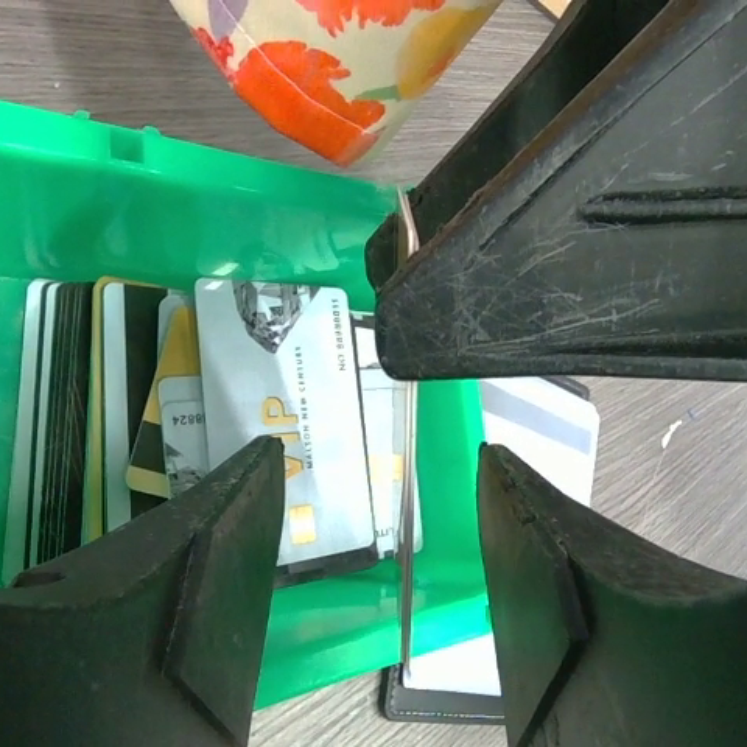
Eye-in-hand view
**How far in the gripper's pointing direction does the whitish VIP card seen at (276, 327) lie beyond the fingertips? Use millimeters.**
63

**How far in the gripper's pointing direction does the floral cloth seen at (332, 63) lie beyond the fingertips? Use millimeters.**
58

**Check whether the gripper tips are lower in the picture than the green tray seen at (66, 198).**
yes

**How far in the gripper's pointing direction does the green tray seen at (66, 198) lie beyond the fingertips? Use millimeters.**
38

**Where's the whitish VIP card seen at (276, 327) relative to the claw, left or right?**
left

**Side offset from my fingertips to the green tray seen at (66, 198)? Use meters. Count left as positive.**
0.066

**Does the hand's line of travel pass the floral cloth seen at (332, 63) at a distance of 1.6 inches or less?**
no

